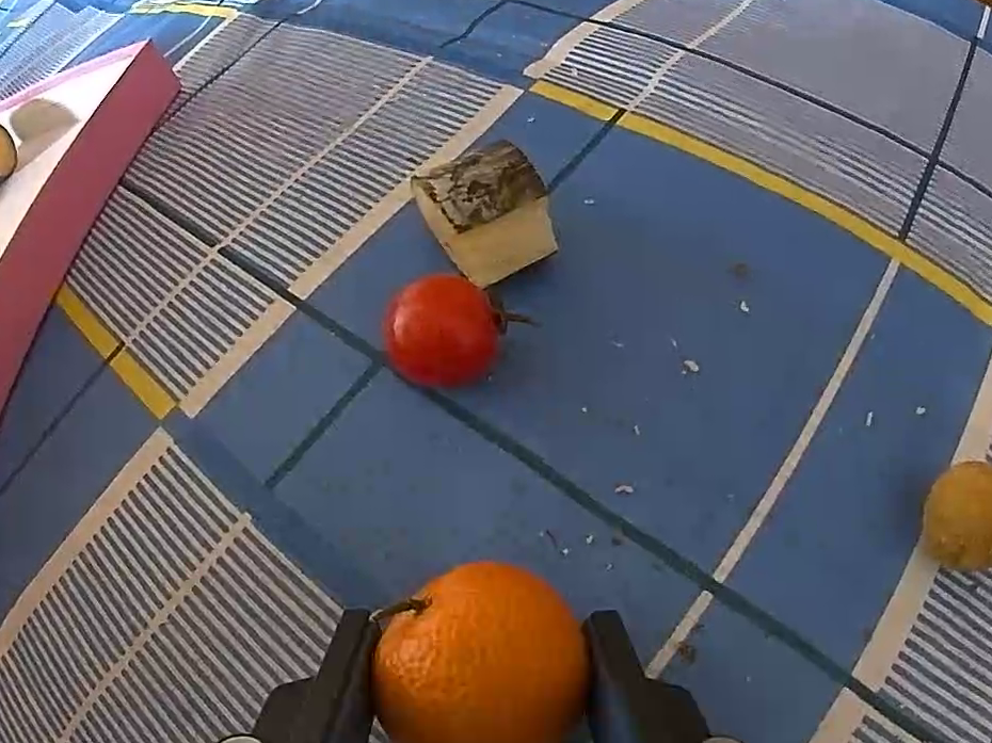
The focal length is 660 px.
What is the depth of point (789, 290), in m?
0.149
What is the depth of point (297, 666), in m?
0.133
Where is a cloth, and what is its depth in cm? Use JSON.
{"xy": [868, 230], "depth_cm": 15.1}
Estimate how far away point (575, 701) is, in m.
0.102
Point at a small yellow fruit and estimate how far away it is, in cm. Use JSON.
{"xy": [975, 510], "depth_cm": 10.5}
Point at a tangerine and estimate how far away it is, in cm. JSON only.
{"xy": [483, 659], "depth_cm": 9.7}
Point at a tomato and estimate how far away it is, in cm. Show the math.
Pixel: (442, 322)
Endpoints: (384, 330), (502, 330)
Size in the image = 502 - 384 = 118 px
Real size ≈ 2.7 cm
Distance = focal length * real size / size in the image = 660 * 2.7 / 118 = 15.1 cm
